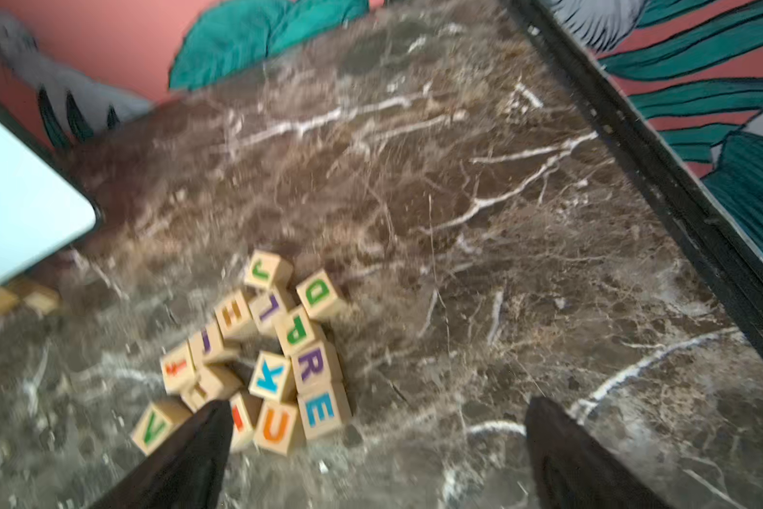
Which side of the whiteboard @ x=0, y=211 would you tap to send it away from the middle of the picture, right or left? right
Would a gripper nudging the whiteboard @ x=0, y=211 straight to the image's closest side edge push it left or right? left
